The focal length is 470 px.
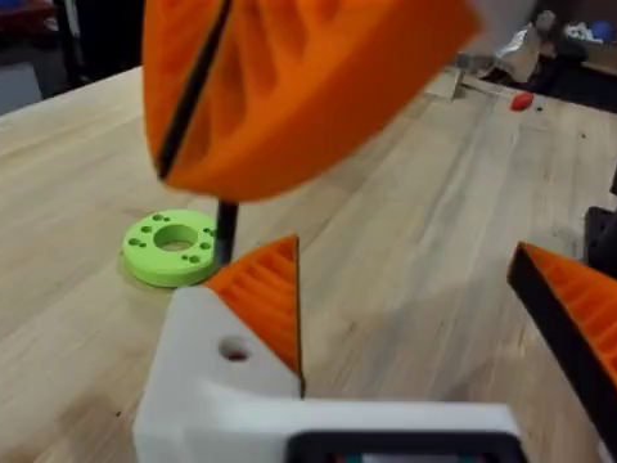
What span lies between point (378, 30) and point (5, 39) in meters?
1.714

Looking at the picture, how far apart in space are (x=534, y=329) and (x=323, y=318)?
180 millimetres

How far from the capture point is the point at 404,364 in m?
0.356

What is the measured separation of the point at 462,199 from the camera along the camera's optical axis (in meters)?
0.558

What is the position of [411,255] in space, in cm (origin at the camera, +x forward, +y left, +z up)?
(46.4, -10.2, -2.4)

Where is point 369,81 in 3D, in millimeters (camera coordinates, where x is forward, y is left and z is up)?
(71, -9, 23)

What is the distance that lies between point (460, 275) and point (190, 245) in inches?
10.09

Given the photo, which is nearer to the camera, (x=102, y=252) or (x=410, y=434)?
(x=410, y=434)

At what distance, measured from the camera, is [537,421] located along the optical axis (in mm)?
331

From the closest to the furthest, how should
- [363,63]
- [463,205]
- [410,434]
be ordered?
1. [363,63]
2. [410,434]
3. [463,205]

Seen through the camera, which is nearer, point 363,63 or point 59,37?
point 363,63

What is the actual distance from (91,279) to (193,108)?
343mm

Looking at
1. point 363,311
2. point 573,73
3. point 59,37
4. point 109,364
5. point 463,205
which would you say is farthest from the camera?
point 59,37

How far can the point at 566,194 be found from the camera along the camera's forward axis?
59.5 cm

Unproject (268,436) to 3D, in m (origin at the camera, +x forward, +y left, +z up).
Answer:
(0.125, 0.011, -0.055)

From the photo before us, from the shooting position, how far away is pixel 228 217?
0.352 ft

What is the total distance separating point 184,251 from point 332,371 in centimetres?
15.9

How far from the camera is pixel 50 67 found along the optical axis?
2.302m

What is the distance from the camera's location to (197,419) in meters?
0.128

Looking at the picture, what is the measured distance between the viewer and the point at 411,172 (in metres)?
0.597

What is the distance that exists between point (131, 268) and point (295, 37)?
13.79 inches

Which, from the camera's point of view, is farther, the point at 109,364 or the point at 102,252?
the point at 102,252

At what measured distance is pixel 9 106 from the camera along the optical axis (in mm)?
1411
